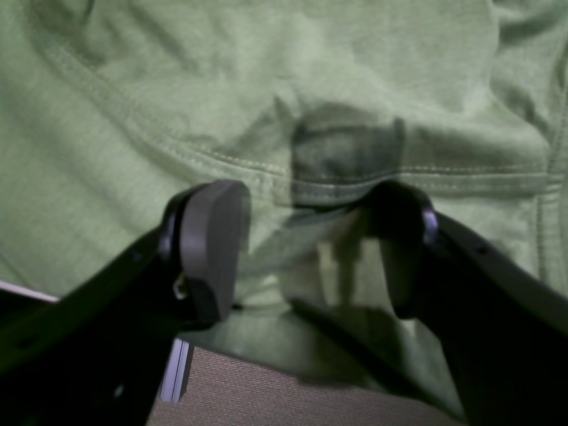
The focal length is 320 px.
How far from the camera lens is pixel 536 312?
0.052 m

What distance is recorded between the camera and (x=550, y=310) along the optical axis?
0.171ft

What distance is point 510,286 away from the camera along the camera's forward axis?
58 millimetres

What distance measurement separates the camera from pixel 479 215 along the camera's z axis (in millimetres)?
116

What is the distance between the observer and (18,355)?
50 mm

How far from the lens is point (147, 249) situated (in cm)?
7.8
